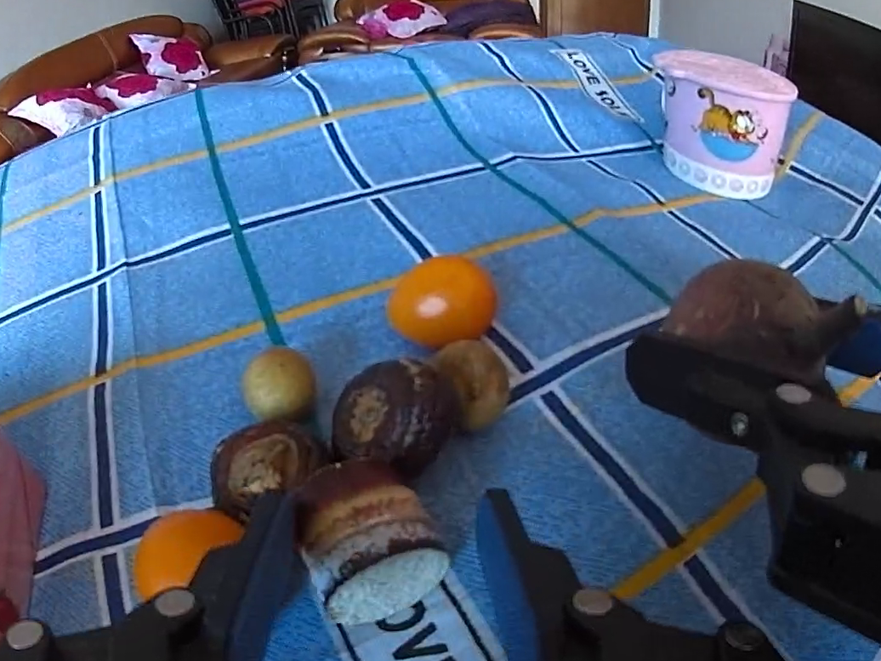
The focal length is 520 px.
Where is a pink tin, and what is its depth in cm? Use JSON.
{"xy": [727, 111], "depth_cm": 23.9}
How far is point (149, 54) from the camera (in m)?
2.289
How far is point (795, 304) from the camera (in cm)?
9.4
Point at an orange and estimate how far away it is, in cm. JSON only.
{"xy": [443, 303], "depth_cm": 18.4}
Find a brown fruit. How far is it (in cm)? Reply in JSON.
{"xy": [396, 414], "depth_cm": 14.3}
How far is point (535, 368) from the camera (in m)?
0.183
